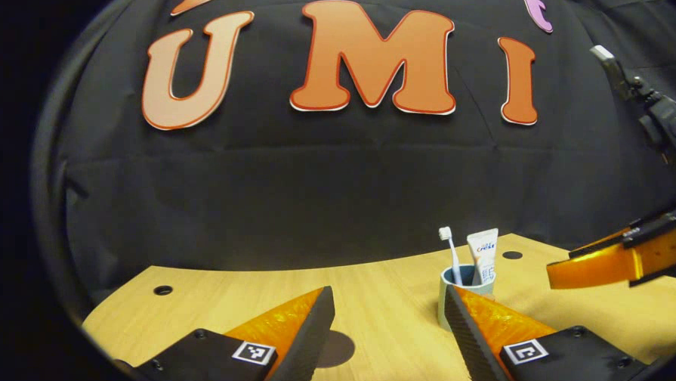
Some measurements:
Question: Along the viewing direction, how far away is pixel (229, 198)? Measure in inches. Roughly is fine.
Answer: 20 inches

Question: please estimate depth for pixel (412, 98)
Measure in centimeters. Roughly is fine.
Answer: 50 centimeters

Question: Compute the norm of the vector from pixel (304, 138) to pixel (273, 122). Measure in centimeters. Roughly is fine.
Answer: 8 centimeters

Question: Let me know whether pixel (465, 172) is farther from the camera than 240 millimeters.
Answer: yes

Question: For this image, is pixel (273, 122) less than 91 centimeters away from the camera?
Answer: yes

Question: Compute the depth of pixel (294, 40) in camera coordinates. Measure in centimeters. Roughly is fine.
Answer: 44 centimeters

